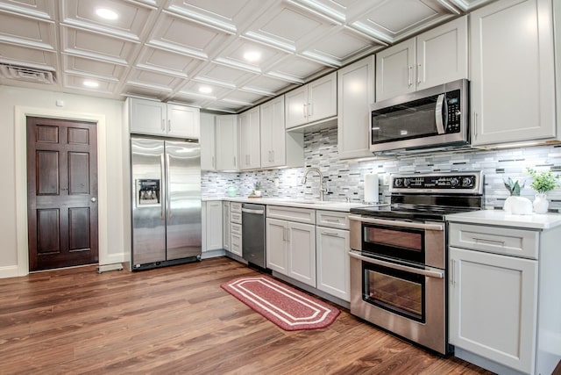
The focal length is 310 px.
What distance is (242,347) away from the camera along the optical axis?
2.17 metres

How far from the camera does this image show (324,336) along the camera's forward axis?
7.55 feet

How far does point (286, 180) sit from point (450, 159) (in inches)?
96.0

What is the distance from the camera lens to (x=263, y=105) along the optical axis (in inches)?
176

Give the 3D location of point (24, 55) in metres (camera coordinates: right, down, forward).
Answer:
(-2.47, -1.27, 2.96)

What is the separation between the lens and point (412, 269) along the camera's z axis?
6.99ft

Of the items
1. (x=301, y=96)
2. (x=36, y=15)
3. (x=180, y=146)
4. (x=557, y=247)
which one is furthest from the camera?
(x=180, y=146)

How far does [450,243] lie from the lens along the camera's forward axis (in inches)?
77.4

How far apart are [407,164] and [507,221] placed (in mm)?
1262

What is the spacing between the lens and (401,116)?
2557 millimetres

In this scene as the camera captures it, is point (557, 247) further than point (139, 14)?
No

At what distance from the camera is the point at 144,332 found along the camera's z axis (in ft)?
7.89

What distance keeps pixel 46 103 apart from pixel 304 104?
3405 millimetres

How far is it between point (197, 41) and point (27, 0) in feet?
3.87

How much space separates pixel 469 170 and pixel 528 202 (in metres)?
0.57

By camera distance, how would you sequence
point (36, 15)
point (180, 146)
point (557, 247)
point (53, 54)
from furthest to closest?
1. point (180, 146)
2. point (53, 54)
3. point (36, 15)
4. point (557, 247)

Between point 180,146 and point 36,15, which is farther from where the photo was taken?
point 180,146

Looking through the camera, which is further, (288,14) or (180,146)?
(180,146)

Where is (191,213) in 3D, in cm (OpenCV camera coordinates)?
(-131, 39, 451)

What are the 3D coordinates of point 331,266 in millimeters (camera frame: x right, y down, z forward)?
(476, 732, 2848)

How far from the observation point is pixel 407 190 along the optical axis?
279 cm

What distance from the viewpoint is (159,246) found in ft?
14.0

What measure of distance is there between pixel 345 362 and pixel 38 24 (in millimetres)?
3389
